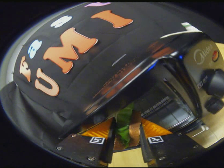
- Depth to the spot at pixel 118,147, please.
- It's 9.3 centimetres away.
- What's the depth to the spot at pixel 178,139?
- Close to 4.5 centimetres.
- Check whether the distance from the camera to the spot at pixel 110,131 is below 7 centimetres. Yes or no?
- no
